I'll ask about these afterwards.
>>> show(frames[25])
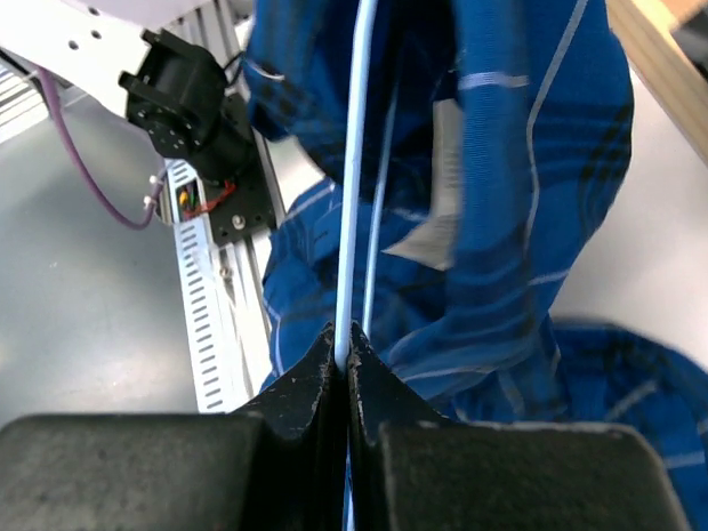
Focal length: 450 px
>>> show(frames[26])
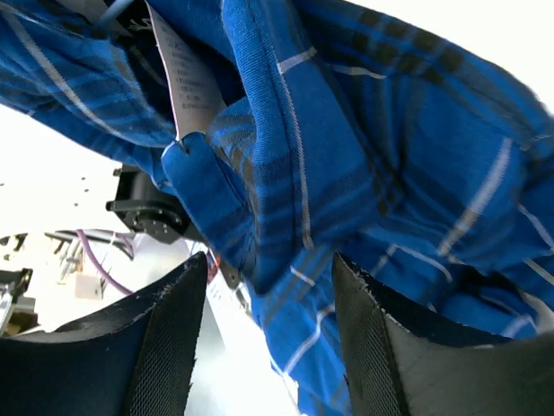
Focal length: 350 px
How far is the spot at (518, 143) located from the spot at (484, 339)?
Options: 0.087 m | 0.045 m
0.087 m
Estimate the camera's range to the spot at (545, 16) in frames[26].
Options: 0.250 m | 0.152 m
0.250 m
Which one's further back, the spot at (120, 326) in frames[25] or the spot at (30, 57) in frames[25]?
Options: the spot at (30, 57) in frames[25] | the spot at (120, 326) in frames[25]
the spot at (120, 326) in frames[25]
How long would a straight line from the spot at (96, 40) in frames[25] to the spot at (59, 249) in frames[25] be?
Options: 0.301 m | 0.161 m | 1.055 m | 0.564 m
0.301 m
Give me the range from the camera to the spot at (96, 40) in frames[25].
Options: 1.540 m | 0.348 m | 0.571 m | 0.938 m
0.348 m
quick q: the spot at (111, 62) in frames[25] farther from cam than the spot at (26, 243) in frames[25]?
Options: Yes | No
No
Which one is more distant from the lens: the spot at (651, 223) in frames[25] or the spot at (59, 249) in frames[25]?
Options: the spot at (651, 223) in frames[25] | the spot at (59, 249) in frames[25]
the spot at (59, 249) in frames[25]
